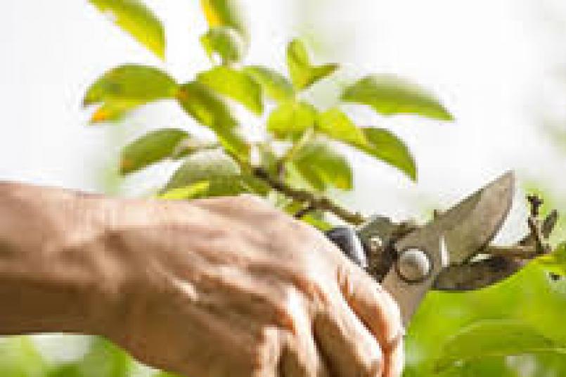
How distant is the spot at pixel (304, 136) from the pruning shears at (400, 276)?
8.5 centimetres
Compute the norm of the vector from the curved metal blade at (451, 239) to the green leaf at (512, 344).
6.2 centimetres
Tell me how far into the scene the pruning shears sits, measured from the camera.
86.7 centimetres
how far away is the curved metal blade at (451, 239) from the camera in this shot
86.3 centimetres
